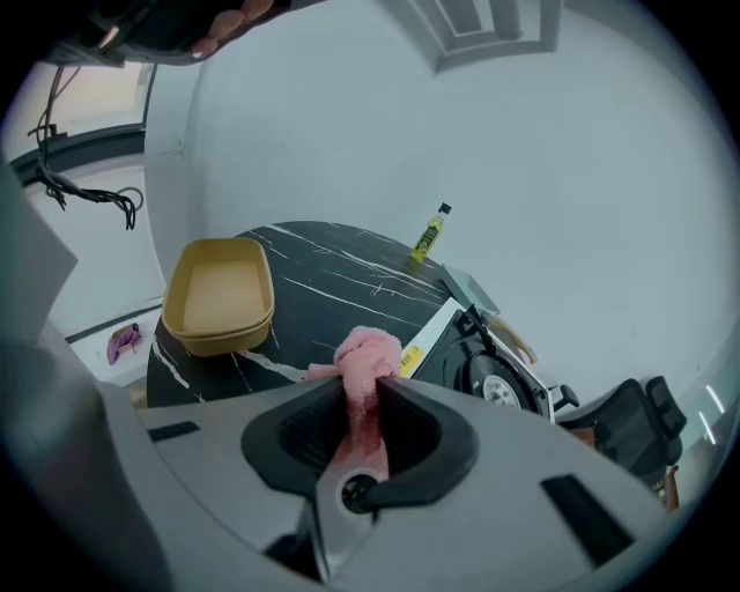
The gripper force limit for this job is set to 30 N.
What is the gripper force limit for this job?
The gripper force limit is 30 N.
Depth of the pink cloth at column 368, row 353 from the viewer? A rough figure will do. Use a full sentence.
The camera is separated from the pink cloth at column 368, row 353 by 4 inches.
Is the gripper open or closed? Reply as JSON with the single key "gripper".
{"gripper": "closed"}
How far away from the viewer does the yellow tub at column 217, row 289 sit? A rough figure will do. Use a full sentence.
The camera is separated from the yellow tub at column 217, row 289 by 8 inches.
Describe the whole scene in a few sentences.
A gripper holds a pink cloth over a dark table with white marble-like veins. A tan tub, a bottle of yellow liquid and a black stove-like appliance are on or around the table. A pale wall stands behind it, and a black chair is off to the right.
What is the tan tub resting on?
The black marble-patterned table
